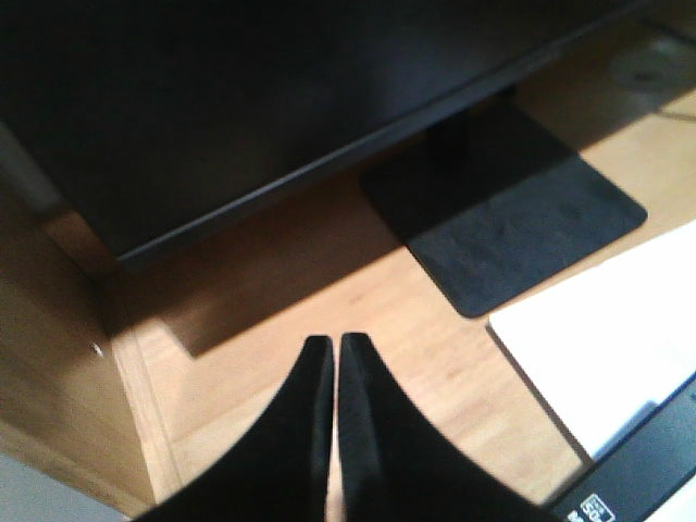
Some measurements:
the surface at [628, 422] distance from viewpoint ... 32 cm.
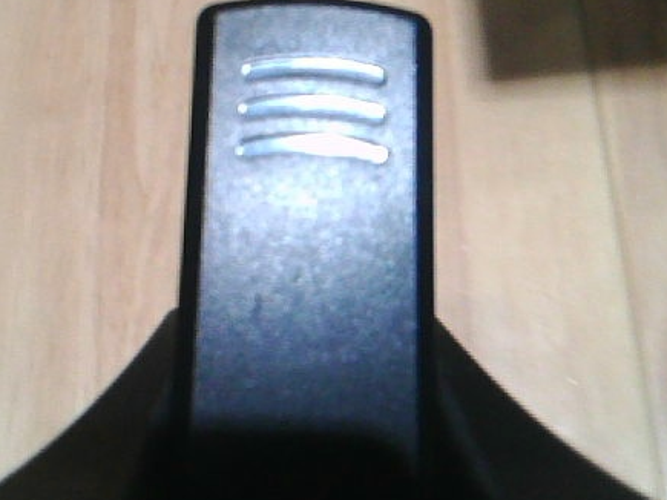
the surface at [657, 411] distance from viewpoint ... 21 cm.
